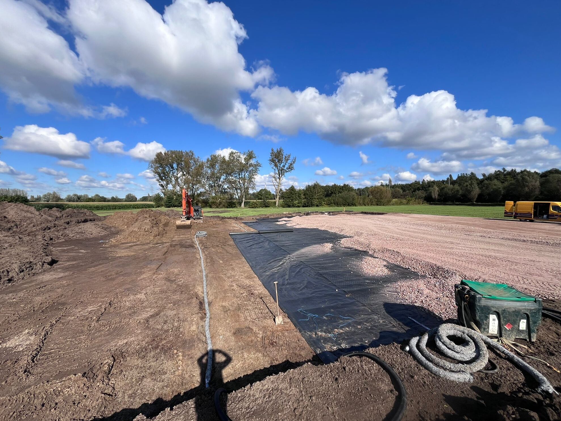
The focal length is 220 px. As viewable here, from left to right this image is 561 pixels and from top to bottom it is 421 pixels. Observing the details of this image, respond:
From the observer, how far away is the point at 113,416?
2.33 m

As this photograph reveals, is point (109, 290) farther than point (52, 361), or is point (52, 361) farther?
point (109, 290)

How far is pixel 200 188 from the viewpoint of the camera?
161ft

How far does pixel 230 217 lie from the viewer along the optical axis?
25635 mm

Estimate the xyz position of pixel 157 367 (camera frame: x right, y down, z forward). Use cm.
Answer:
(-165, 212, 299)

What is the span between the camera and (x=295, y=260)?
26.3 feet

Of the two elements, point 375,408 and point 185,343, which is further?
point 185,343

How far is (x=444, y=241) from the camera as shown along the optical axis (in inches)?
411

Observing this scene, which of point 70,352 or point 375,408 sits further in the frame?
point 70,352

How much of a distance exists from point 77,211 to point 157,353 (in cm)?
2697

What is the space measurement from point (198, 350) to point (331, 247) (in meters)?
7.27

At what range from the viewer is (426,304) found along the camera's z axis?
4.42m

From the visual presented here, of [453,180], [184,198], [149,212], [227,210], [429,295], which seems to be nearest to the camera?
[429,295]

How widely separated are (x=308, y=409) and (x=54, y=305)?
573cm

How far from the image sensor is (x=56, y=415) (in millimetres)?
2326

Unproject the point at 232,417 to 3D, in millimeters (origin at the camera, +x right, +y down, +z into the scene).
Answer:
(-422, 1824, 1949)

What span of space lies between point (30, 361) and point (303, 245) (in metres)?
8.74

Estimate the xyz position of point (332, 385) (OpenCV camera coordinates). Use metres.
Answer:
(0.54, 1.82, 2.29)

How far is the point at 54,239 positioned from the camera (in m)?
11.8

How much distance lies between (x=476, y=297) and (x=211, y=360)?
3.53 meters

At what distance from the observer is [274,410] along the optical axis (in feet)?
6.69

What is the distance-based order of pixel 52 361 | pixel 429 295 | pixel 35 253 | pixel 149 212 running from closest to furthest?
pixel 52 361
pixel 429 295
pixel 35 253
pixel 149 212

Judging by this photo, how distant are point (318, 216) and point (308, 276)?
21.0 meters
